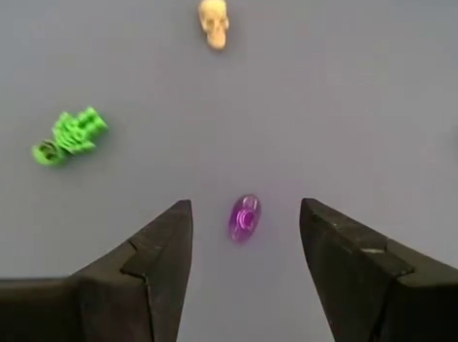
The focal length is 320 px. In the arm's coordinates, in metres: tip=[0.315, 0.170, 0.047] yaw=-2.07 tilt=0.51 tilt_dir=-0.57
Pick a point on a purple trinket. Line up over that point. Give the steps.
Purple trinket: pixel (244, 217)
Going straight down, the gripper lands at: (233, 218)
Gap right in the picture ≈ 0.005 m
Gap up in the picture ≈ 0.001 m
Picture right, in the arm's axes = (cos(yaw), sin(yaw)) = (cos(-2.07), sin(-2.07)) = (-0.479, -0.878)
Picture up, in the arm's axes = (-sin(yaw), cos(yaw)) = (0.878, -0.479)
Move = gap right × picture right + gap up × picture up = 0.005 × (-0.479, -0.878) + 0.001 × (0.878, -0.479) = (-0.002, -0.005) m
Goal = tip + move = (0.315, 0.170) + (-0.002, -0.005) = (0.313, 0.165) m
Distance to move = √((-0.002)² + (-0.005)²) = 0.005 m
Lined up to begin with (within 0.02 m)? 0.005 < 0.02, so yes
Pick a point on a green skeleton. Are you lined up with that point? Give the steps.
Green skeleton: pixel (66, 134)
Going straight down, the gripper lands at: (233, 218)
Gap right in the picture ≈ -0.079 m
Gap up in the picture ≈ 0.039 m
Picture right, in the arm's axes = (cos(yaw), sin(yaw)) = (cos(-2.07), sin(-2.07)) = (-0.479, -0.878)
Picture up, in the arm's axes = (-sin(yaw), cos(yaw)) = (0.878, -0.479)
Move = gap right × picture right + gap up × picture up = -0.079 × (-0.479, -0.878) + 0.039 × (0.878, -0.479) = (0.072, 0.051) m
Goal = tip + move = (0.315, 0.170) + (0.072, 0.051) = (0.387, 0.221) m
Distance to move = √(0.072² + 0.051²) = 0.088 m
Lined up (within 0.02 m)? 0.088 ≥ 0.02, so no
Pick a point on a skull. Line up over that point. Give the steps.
Skull: pixel (214, 19)
Going straight down, the gripper lands at: (233, 218)
Gap right in the picture ≈ -0.010 m
Gap up in the picture ≈ 0.100 m
Picture right, in the arm's axes = (cos(yaw), sin(yaw)) = (cos(-2.07), sin(-2.07)) = (-0.479, -0.878)
Picture up, in the arm's axes = (-sin(yaw), cos(yaw)) = (0.878, -0.479)
Move = gap right × picture right + gap up × picture up = -0.010 × (-0.479, -0.878) + 0.100 × (0.878, -0.479) = (0.093, -0.039) m
Goal = tip + move = (0.315, 0.170) + (0.093, -0.039) = (0.408, 0.131) m
Distance to move = √(0.093² + (-0.039)²) = 0.101 m
Lined up to begin with (within 0.02 m)? 0.101 ≥ 0.02, so no
